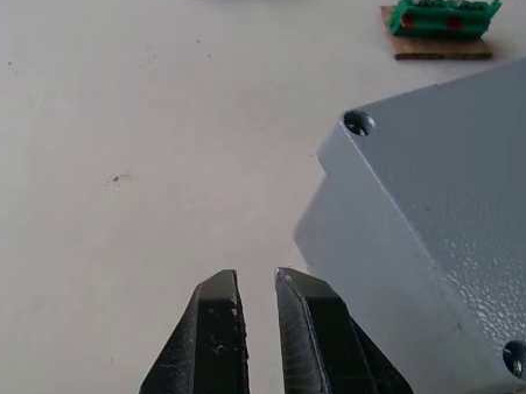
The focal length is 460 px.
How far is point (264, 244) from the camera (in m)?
0.157
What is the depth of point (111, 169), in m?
0.162
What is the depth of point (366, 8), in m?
0.218
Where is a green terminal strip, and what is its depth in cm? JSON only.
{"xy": [429, 18], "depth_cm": 20.1}
